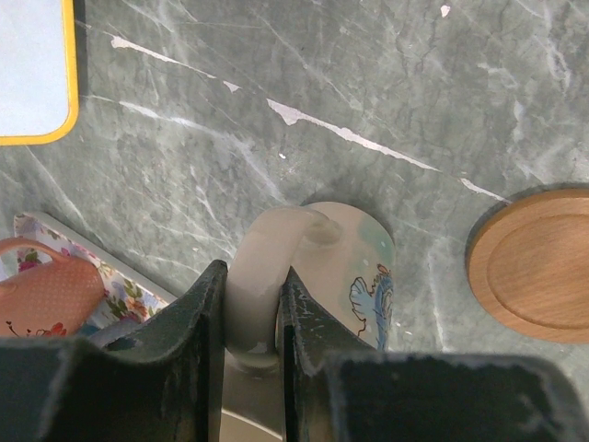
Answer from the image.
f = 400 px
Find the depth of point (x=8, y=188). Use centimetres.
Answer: 36.4
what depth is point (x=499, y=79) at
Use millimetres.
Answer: 184
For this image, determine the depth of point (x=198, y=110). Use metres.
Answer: 0.248
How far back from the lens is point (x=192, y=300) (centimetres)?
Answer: 10.0
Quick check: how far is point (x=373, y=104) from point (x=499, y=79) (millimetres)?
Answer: 57
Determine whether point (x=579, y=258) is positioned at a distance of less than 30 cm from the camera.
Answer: Yes
